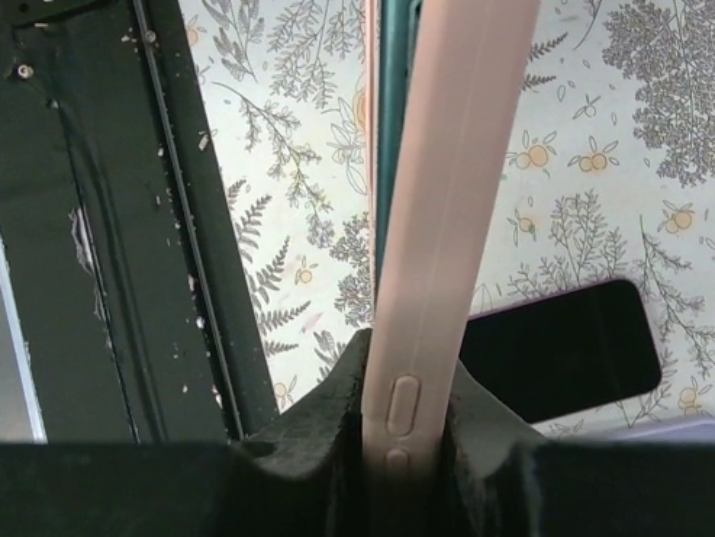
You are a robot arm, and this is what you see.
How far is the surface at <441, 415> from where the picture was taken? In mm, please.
84 mm
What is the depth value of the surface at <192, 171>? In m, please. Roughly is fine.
0.38 m
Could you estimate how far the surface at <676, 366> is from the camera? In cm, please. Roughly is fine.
32 cm
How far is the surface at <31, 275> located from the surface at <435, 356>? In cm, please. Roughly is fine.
38 cm
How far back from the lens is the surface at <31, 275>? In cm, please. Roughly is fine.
39 cm
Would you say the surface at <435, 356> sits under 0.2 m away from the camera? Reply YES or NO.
YES
